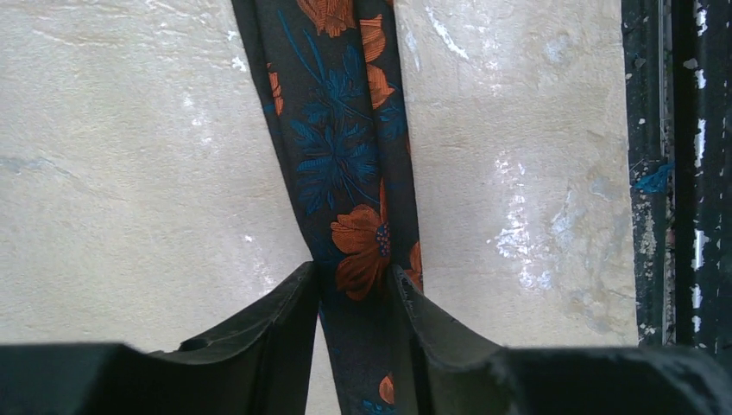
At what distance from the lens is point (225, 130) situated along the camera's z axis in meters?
0.14

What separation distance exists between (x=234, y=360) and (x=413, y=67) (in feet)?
0.37

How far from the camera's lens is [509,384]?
0.115 ft

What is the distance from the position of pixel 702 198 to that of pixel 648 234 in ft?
0.08

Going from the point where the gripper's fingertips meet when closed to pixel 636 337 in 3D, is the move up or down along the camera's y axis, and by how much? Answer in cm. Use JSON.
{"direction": "down", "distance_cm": 3.5}

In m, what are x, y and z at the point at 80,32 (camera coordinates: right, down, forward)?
(-0.103, -0.063, 0.131)

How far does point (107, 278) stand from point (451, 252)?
148 mm

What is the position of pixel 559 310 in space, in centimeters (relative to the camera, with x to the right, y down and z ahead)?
(8.5, 4.6, 16.6)

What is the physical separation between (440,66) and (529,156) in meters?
0.05

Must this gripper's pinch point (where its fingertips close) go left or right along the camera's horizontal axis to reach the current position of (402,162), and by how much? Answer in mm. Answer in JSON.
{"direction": "right", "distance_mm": 19}

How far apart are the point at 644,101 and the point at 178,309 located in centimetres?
21.0

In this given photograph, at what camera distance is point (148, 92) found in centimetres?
13.7

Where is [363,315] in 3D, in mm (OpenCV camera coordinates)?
(-3, 44, 155)

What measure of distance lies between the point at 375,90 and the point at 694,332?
0.18 m

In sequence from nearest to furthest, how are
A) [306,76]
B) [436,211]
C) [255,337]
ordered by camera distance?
[255,337] < [306,76] < [436,211]

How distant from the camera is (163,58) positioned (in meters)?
0.13

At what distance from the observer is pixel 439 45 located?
134mm

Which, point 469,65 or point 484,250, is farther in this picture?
point 484,250

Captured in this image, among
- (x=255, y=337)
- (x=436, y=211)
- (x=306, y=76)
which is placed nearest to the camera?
(x=255, y=337)

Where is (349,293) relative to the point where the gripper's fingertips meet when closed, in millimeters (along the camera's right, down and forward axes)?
(-2, 10, 4)

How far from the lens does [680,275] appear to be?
0.16 metres

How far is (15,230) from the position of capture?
15.2cm

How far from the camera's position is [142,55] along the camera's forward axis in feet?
0.44

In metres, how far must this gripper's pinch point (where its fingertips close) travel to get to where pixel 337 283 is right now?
0.008

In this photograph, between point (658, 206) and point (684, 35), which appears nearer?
point (684, 35)

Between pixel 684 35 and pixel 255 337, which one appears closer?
pixel 255 337

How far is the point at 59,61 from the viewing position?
134 millimetres
